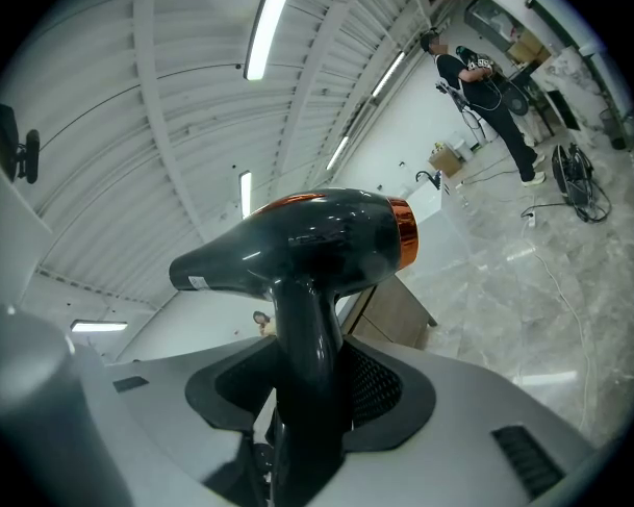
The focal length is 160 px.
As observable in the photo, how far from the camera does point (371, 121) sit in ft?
11.39

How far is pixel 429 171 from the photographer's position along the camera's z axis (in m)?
3.72

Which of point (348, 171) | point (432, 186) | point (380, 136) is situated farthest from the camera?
point (348, 171)

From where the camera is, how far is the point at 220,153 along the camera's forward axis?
5.517 ft

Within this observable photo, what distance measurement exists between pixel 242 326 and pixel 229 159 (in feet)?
10.68

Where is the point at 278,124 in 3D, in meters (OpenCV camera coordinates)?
(-0.600, -2.052, 2.059)

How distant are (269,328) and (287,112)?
3.62 meters

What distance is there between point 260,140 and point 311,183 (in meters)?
2.91

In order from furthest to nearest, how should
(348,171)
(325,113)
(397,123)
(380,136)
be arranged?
(348,171) > (380,136) > (397,123) > (325,113)

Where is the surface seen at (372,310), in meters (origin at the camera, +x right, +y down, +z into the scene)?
(0.298, 0.308, 0.794)

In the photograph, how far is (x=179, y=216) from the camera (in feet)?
6.00

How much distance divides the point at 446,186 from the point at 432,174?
308.5 centimetres

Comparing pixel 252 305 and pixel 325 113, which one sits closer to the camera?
pixel 325 113

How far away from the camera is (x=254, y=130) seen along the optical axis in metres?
1.83

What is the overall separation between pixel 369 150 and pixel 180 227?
5.37m

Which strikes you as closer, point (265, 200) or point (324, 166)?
point (265, 200)

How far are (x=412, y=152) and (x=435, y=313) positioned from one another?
183.35 inches

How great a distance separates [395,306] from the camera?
88.4 cm

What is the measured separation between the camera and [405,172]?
4.24 m

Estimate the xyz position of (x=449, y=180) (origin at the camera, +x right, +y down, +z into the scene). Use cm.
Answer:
(198.2, -110.2, 184.4)

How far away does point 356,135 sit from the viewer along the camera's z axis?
4004 millimetres

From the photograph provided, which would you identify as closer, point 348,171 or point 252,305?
point 252,305

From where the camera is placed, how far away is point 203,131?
1.24 metres
